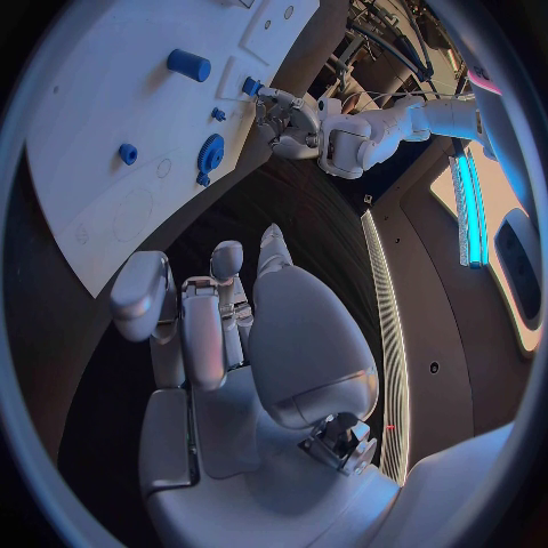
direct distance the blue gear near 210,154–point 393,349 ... 1.71 metres
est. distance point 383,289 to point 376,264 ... 0.40 metres
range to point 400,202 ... 1.83 metres
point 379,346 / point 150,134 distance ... 1.84 metres
